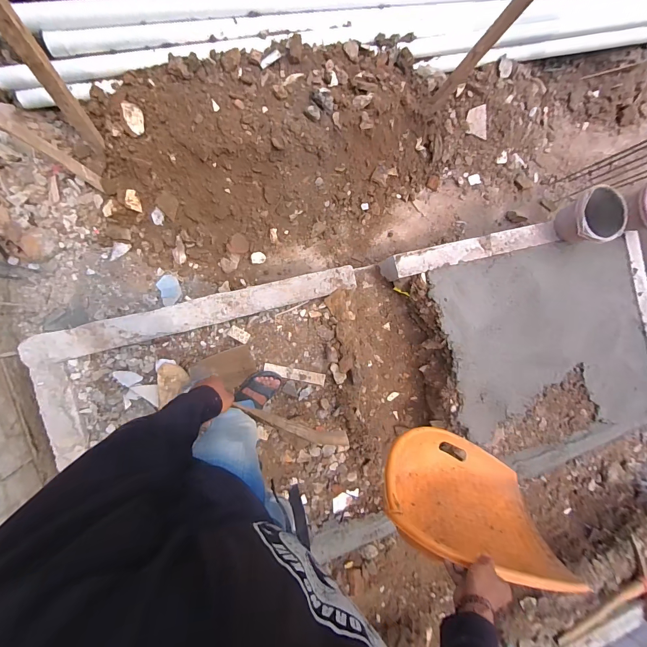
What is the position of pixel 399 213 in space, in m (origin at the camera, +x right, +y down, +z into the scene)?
(0.390, -0.563, 1.720)

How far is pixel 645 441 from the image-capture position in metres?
1.50

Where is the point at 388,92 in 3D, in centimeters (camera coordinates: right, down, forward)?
(27.6, -98.4, 143.2)

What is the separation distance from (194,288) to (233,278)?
18.0 cm

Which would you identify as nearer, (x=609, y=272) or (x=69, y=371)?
(x=69, y=371)

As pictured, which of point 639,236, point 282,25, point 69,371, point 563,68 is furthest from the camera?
point 563,68

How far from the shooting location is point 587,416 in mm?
1463

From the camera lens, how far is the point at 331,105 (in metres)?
1.38

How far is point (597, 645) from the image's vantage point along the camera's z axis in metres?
1.36

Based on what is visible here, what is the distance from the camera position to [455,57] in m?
1.47

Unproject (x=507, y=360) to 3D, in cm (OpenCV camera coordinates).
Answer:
(78.1, 15.8, 142.7)

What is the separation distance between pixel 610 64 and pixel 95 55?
2.32m

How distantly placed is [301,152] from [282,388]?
37.93 inches

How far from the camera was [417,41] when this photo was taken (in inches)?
57.41

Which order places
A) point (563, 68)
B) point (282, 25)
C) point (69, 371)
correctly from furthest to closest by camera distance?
point (563, 68) → point (282, 25) → point (69, 371)

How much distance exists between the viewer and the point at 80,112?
1.13 meters

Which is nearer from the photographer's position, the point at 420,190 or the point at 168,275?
the point at 168,275

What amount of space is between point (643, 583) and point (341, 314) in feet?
5.54

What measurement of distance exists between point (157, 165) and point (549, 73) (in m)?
1.95

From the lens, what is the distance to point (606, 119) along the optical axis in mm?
1757

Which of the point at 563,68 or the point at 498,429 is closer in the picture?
the point at 498,429

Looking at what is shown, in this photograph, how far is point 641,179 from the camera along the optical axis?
1.74 m

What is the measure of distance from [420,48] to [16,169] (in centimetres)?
175.5
